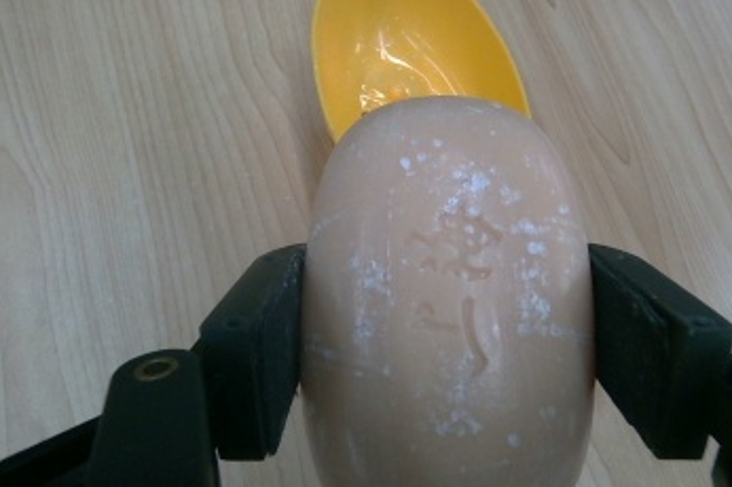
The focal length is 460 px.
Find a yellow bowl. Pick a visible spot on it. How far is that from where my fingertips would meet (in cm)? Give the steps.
Where the fingertips would meet: pixel (443, 280), depth ~ 11.2 cm
Yellow bowl: pixel (415, 51), depth ~ 20.0 cm
Forward = object depth - fingertip depth = 20.0 - 11.2 = 8.8 cm
Right of the fingertips ~ -0.5 cm
Down from the fingertips ~ -9.4 cm
Straight-line distance = sqrt(forward**2 + right**2 + down**2) = sqrt(8.8**2 + (-0.5)**2 + (-9.4)**2) = 12.9 cm
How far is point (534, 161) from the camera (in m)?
0.09
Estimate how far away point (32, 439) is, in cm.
17.8
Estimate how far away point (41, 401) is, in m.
0.18
